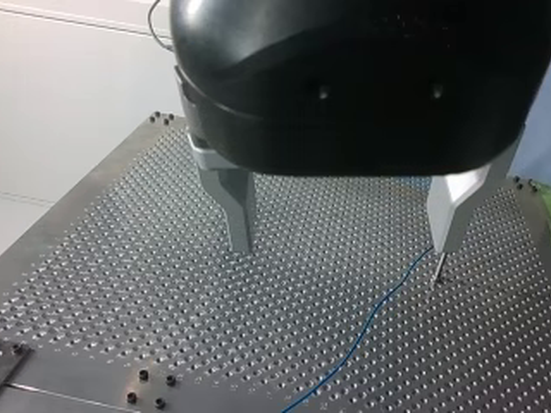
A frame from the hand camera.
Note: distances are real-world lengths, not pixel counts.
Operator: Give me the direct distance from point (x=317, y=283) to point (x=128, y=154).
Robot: 18.4 inches
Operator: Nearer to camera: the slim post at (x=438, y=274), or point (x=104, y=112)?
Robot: the slim post at (x=438, y=274)
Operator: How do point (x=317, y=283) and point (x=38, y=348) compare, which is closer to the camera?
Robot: point (x=38, y=348)
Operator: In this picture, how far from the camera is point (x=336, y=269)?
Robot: 29.8 inches
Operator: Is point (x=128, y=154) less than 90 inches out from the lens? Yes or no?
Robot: yes
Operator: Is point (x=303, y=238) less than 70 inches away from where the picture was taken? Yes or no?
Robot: yes
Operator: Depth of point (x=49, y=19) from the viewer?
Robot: 63.0 inches
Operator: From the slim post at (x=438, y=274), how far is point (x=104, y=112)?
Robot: 51.6 inches
